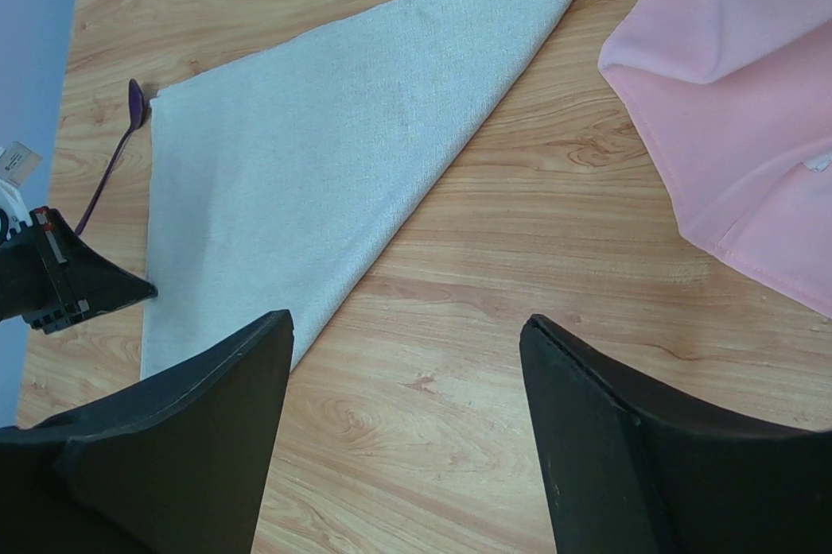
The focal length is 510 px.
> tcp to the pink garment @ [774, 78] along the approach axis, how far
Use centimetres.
~13.7 centimetres.
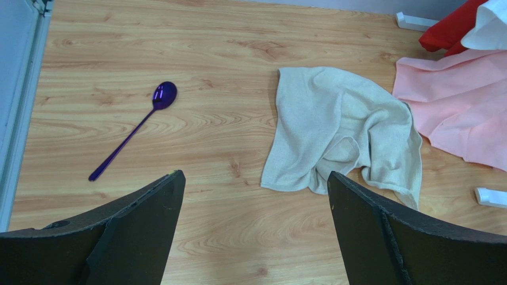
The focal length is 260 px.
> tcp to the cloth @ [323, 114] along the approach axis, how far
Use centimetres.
~29.2 centimetres.
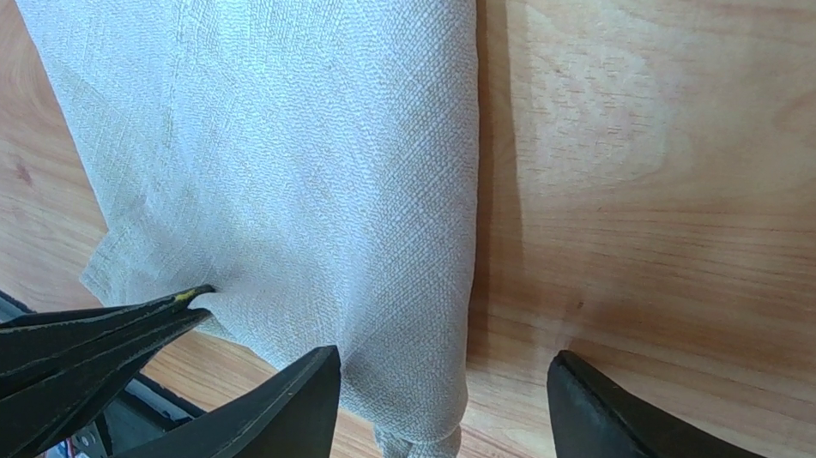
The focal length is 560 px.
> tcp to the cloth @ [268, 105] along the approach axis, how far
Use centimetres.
~7.1 centimetres.
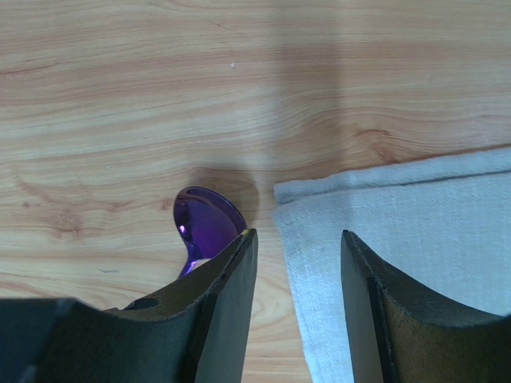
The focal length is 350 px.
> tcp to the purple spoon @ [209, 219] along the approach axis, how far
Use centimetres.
~1.3 centimetres.
